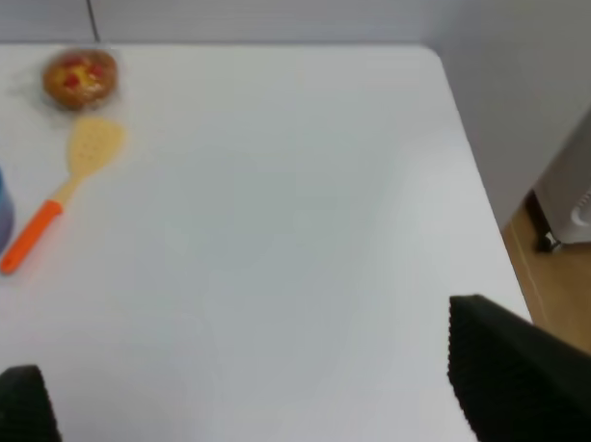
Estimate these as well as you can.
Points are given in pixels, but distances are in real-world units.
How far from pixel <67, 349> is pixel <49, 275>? roughly 7.0 centimeters
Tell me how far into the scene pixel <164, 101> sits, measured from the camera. roughly 62.9 centimeters
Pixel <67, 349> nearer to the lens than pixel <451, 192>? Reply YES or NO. YES
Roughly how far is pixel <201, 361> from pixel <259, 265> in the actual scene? roughly 10.0 centimeters
